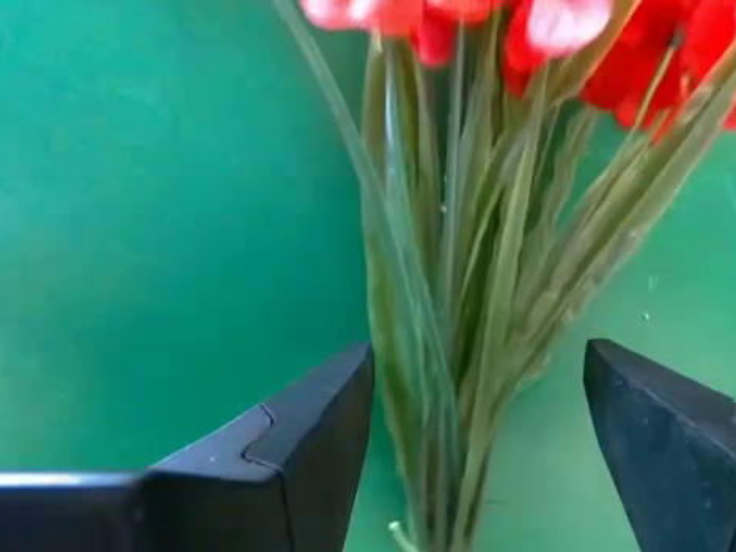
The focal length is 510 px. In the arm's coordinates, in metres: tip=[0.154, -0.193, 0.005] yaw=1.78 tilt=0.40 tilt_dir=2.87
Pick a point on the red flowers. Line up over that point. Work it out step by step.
Red flowers: at (478, 315)
Going straight down, the gripper lands at: (493, 365)
Gap right in the picture ≈ -0.003 m
Gap up in the picture ≈ 0.011 m
Picture right, in the arm's axes = (cos(yaw), sin(yaw)) = (cos(1.78), sin(1.78)) = (-0.208, 0.978)
Picture up, in the arm's axes = (-sin(yaw), cos(yaw)) = (-0.978, -0.208)
Move = gap right × picture right + gap up × picture up = -0.003 × (-0.208, 0.978) + 0.011 × (-0.978, -0.208) = (-0.010, -0.005) m
New position = tip + move = (0.154, -0.193) + (-0.010, -0.005) = (0.144, -0.198) m
Length of the move = √((-0.010)² + (-0.005)²) = 0.011 m
Already lined up (within 0.02 m)? 0.011 < 0.02, so yes
